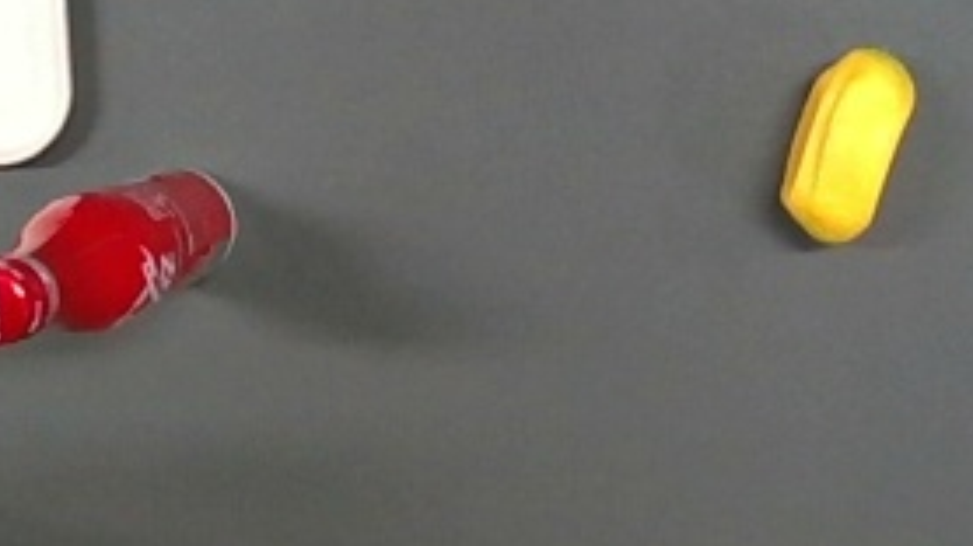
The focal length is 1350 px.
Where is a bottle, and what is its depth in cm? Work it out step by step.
Position in the image: (99, 257)
Edge pixels: (63, 202), (122, 321)
Size in the image = sqrt((122 - 63)**2 + (321 - 202)**2) = 133 px
True size ~ 5.0 cm
Distance from the camera = focal length * true size / size in the image = 1350 * 5.0 / 133 = 50.8 cm
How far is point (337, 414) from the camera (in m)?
0.625
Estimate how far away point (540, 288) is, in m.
0.613
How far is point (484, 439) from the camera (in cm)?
62.5
